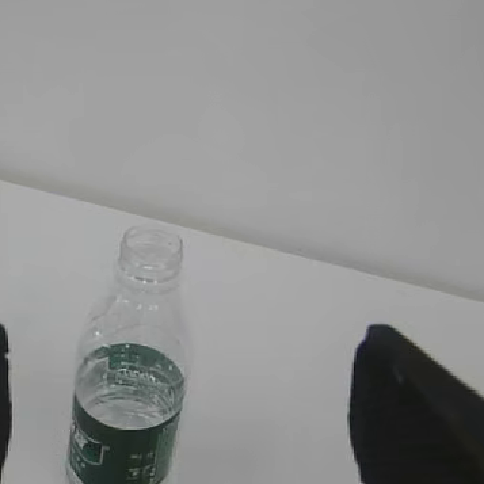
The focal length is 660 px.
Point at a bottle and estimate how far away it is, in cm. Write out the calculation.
Pixel: (132, 369)
Edge pixels: (78, 368), (185, 378)
Apparent size = √((185 − 78)² + (378 − 368)²) = 107 px
True size ≈ 5.4 cm
Depth = focal length × true size ÷ apparent size = 660 × 5.4 ÷ 107 = 33.3 cm
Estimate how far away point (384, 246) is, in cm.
61.8
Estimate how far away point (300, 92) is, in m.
0.558
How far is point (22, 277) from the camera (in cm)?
53.6
